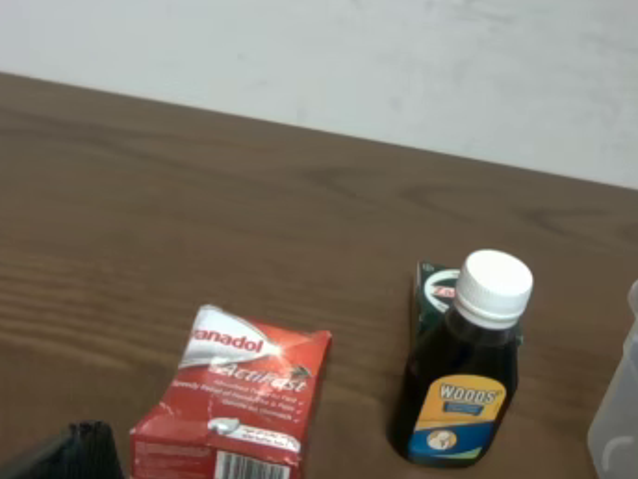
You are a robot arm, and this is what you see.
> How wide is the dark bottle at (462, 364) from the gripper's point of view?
1.9in
